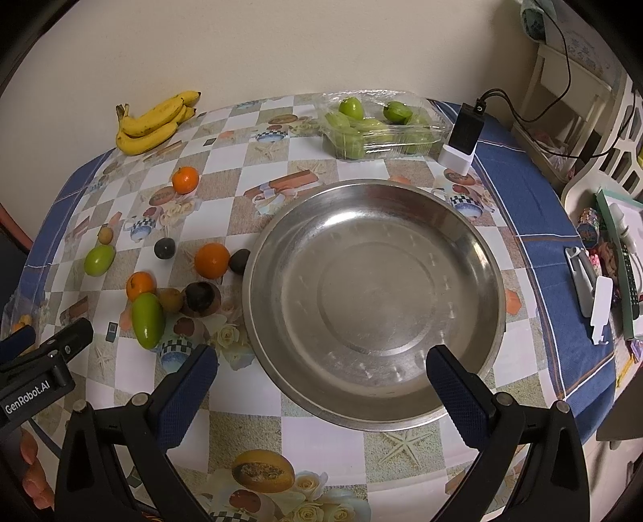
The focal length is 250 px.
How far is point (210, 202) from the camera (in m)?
0.290
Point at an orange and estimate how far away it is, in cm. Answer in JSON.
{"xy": [212, 260], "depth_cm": 21.7}
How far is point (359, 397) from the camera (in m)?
0.179
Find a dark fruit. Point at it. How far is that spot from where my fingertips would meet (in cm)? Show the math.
Where the fingertips would meet: at (322, 343), depth ~ 12.9 cm
Dark fruit: at (239, 261), depth ~ 22.6 cm
Ahead = object depth - fingertip depth = 22.6 - 12.9 = 9.7 cm
Right of the fingertips ~ -7.8 cm
Down from the fingertips ~ -5.0 cm
Straight-line distance = sqrt(ahead**2 + right**2 + down**2) = sqrt(9.7**2 + (-7.8)**2 + (-5.0)**2) = 13.4 cm
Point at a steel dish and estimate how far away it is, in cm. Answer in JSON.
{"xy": [373, 297], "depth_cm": 22.4}
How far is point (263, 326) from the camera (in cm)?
19.2
